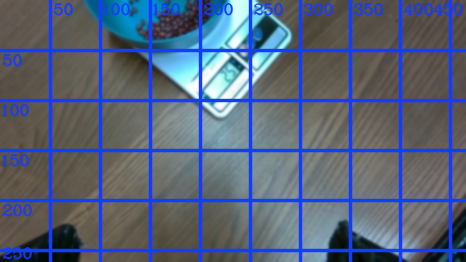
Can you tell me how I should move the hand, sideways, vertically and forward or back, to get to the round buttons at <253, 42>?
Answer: Head 2.3 inches to the right, 1.7 inches up and 11.8 inches forward.
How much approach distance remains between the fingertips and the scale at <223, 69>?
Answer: 11.0 inches or so.
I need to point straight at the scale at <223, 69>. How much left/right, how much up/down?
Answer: Move the gripper 0.8 inches to the right and 0.5 inches up.
